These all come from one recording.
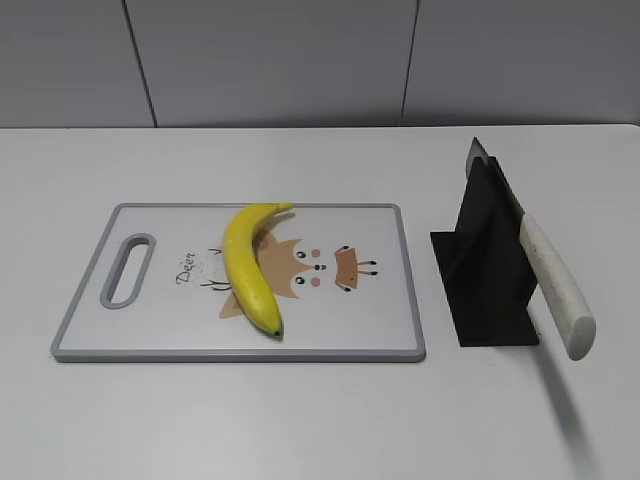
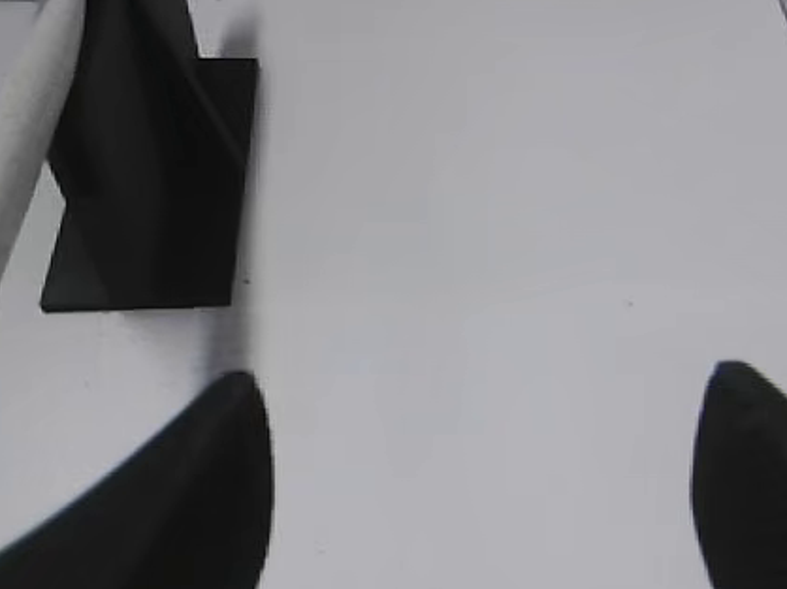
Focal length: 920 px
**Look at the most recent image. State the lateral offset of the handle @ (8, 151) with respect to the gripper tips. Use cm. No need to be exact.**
13 left

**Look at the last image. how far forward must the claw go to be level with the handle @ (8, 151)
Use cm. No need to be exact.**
15

